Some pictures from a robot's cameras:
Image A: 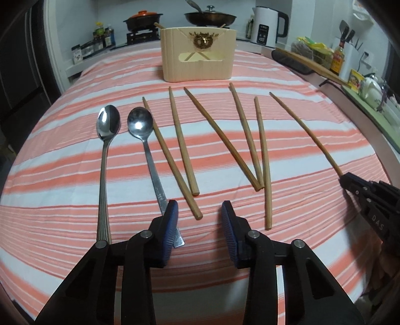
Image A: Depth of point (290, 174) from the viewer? 154 millimeters
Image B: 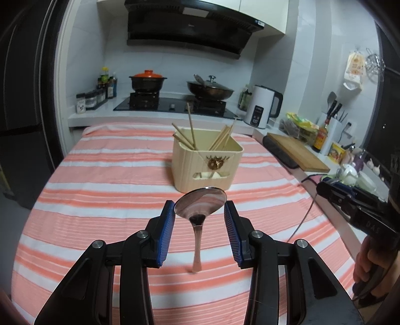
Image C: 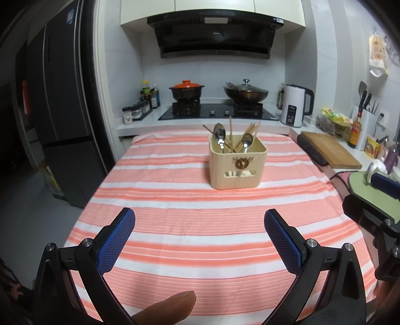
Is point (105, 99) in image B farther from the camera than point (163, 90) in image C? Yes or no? No
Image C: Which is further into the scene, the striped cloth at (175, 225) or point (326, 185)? Point (326, 185)
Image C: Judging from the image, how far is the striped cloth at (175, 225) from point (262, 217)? 223 millimeters
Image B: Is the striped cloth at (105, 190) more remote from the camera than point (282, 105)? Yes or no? No
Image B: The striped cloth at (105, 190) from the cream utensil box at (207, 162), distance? 268 millimeters
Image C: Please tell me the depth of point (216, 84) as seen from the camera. 1202 millimeters
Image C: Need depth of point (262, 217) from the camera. 363 millimeters
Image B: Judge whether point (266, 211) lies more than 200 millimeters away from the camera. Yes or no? Yes
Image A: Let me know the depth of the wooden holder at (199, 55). 260 millimeters
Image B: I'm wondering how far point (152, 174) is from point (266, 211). 334 millimeters
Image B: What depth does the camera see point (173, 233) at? 289 millimeters
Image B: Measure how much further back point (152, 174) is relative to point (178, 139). 70 millimeters
